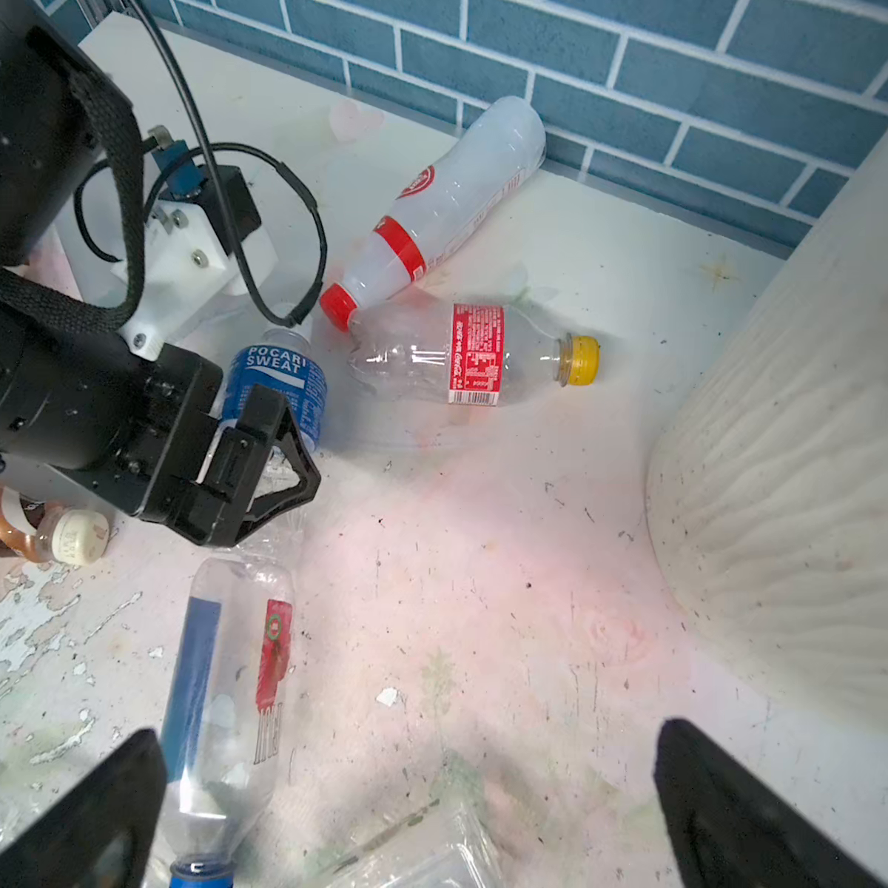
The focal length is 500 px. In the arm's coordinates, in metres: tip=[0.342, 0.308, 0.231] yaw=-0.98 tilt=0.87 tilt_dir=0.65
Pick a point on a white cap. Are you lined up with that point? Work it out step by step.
White cap: pixel (83, 528)
Spot straight below the gripper: (425, 706)
Offset right in the image ≈ -0.214 m
Offset up in the image ≈ 0.093 m
Image right, in the arm's axes = (cos(yaw), sin(yaw)) = (cos(-0.98), sin(-0.98)) = (0.557, -0.830)
Image up, in the arm's axes = (-sin(yaw), cos(yaw)) = (0.830, 0.557)
Move = offset right · image right + offset up · image up = -0.214 · (0.557, -0.830) + 0.093 · (0.830, 0.557) = (-0.042, 0.229) m
Target = tip + move = (0.342, 0.308) + (-0.042, 0.229) = (0.300, 0.537) m
Length of the move = √((-0.042)² + 0.229²) = 0.233 m
Lined up (within 0.02 m)? 0.233 ≥ 0.02, so no
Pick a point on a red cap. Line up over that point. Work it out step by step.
Red cap: pixel (335, 300)
Spot straight below the gripper: (425, 706)
Offset right in the image ≈ -0.062 m
Offset up in the image ≈ 0.250 m
Image right, in the arm's axes = (cos(yaw), sin(yaw)) = (cos(-0.98), sin(-0.98)) = (0.557, -0.830)
Image up, in the arm's axes = (-sin(yaw), cos(yaw)) = (0.830, 0.557)
Move = offset right · image right + offset up · image up = -0.062 · (0.557, -0.830) + 0.250 · (0.830, 0.557) = (0.173, 0.191) m
Target = tip + move = (0.342, 0.308) + (0.173, 0.191) = (0.515, 0.499) m
Length of the move = √(0.173² + 0.191²) = 0.258 m
Lined up to begin with (within 0.02 m)? 0.258 ≥ 0.02, so no
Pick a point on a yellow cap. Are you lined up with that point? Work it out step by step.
Yellow cap: pixel (582, 346)
Spot straight below the gripper: (425, 706)
Offset right in the image ≈ 0.105 m
Offset up in the image ≈ 0.201 m
Image right, in the arm's axes = (cos(yaw), sin(yaw)) = (cos(-0.98), sin(-0.98)) = (0.557, -0.830)
Image up, in the arm's axes = (-sin(yaw), cos(yaw)) = (0.830, 0.557)
Move = offset right · image right + offset up · image up = 0.105 · (0.557, -0.830) + 0.201 · (0.830, 0.557) = (0.225, 0.025) m
Target = tip + move = (0.342, 0.308) + (0.225, 0.025) = (0.567, 0.333) m
Length of the move = √(0.225² + 0.025²) = 0.226 m
Lined up (within 0.02 m)? 0.226 ≥ 0.02, so no
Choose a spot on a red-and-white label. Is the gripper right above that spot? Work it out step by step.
Red-and-white label: pixel (478, 322)
Spot straight below the gripper: (425, 706)
Offset right in the image ≈ 0.036 m
Offset up in the image ≈ 0.207 m
Image right, in the arm's axes = (cos(yaw), sin(yaw)) = (cos(-0.98), sin(-0.98)) = (0.557, -0.830)
Image up, in the arm's axes = (-sin(yaw), cos(yaw)) = (0.830, 0.557)
Move = offset right · image right + offset up · image up = 0.036 · (0.557, -0.830) + 0.207 · (0.830, 0.557) = (0.192, 0.085) m
Target = tip + move = (0.342, 0.308) + (0.192, 0.085) = (0.534, 0.393) m
Length of the move = √(0.192² + 0.085²) = 0.210 m
Lined up (within 0.02 m)? 0.210 ≥ 0.02, so no
